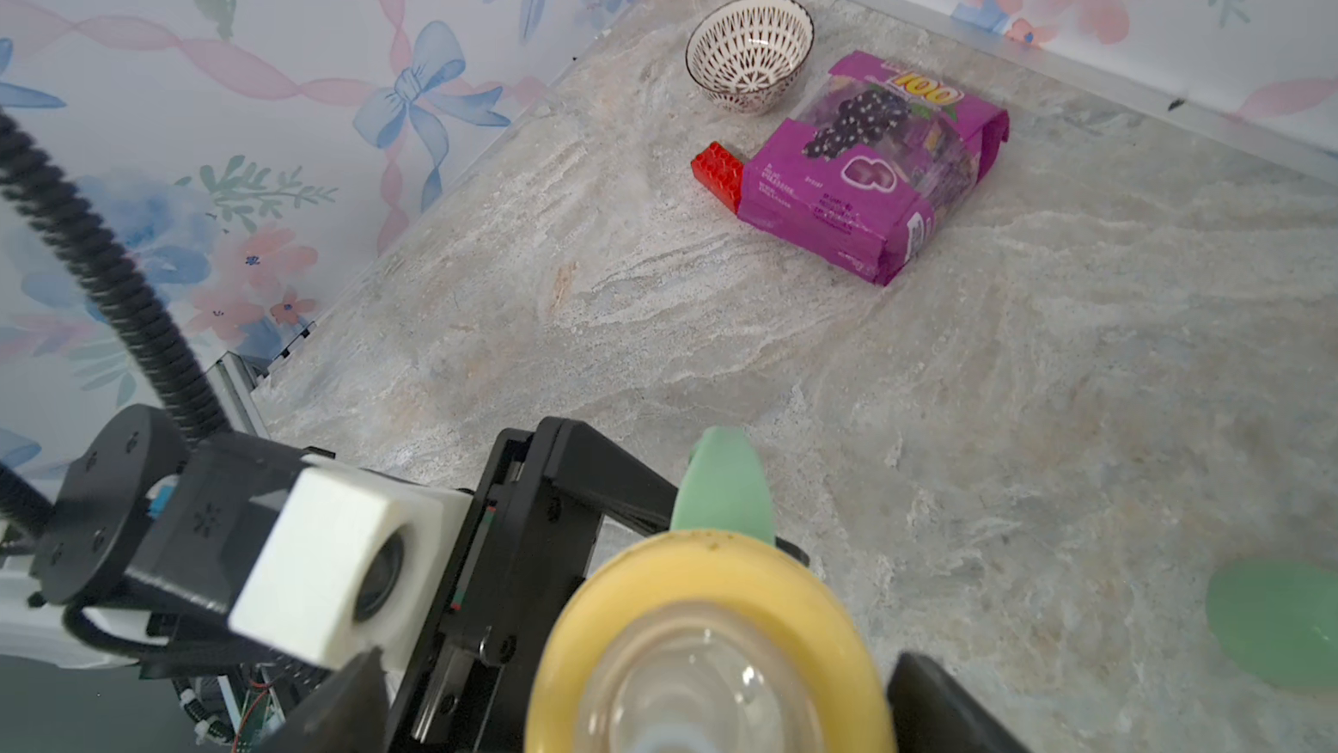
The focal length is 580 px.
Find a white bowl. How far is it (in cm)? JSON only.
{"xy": [750, 51], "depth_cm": 56.9}
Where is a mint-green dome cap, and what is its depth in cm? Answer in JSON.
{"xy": [1297, 627], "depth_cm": 29.1}
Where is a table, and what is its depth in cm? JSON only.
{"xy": [1023, 394], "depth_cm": 40.0}
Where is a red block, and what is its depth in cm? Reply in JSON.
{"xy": [716, 168], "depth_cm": 52.3}
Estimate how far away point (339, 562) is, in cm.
10.4
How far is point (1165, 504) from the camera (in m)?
0.35
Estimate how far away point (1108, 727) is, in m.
0.32
